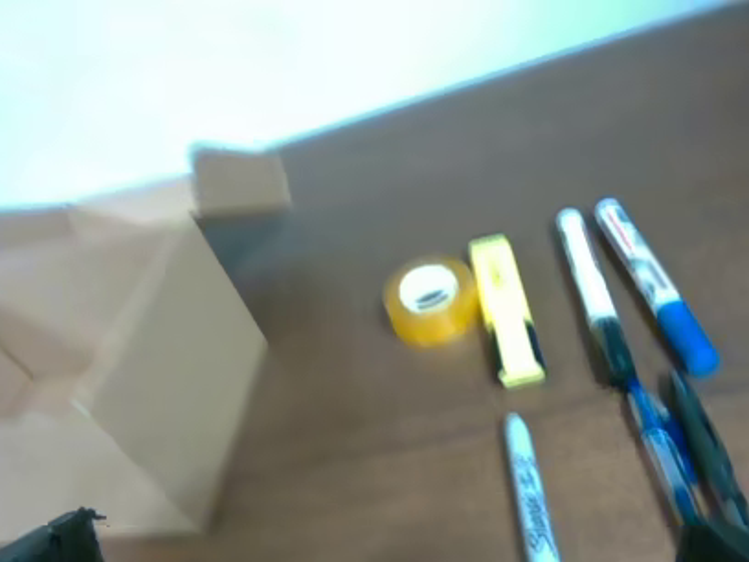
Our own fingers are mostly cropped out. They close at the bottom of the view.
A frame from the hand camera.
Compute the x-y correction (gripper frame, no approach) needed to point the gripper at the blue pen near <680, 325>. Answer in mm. right by 136mm and down by 48mm
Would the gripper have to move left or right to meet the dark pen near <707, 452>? right
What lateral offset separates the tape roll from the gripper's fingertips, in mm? right by 19mm
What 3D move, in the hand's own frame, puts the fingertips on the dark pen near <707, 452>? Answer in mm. right by 128mm, down by 78mm and forward by 129mm
